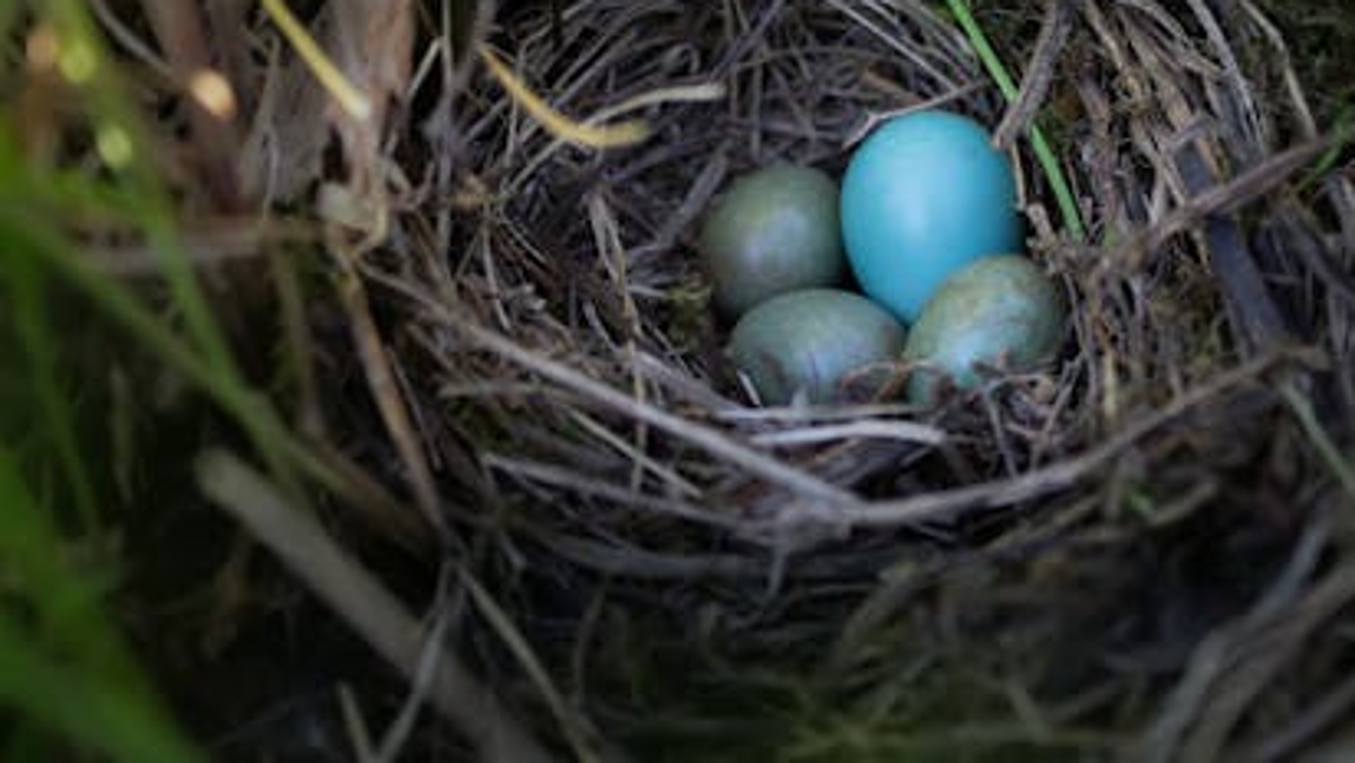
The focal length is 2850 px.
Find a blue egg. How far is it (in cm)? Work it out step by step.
Location: (925, 208)
Edges: (873, 297), (975, 123)
Apparent span = √((975 − 873)² + (297 − 123)²) = 202 px
Actual span ≈ 2.3 cm
Depth = focal length × actual span ÷ apparent span = 2850 × 2.3 ÷ 202 = 32.5 cm
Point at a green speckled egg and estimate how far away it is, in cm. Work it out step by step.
Location: (813, 343)
Edges: (731, 356), (899, 327)
Apparent span = √((899 − 731)² + (356 − 327)²) = 170 px
Actual span ≈ 1.9 cm
Depth = focal length × actual span ÷ apparent span = 2850 × 1.9 ÷ 170 = 31.9 cm
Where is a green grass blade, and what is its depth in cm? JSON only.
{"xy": [1011, 97], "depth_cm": 33.8}
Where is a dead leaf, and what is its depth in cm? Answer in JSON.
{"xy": [350, 70], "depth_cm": 29.4}
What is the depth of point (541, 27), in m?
0.344
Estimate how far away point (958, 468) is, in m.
0.303
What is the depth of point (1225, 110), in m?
0.312
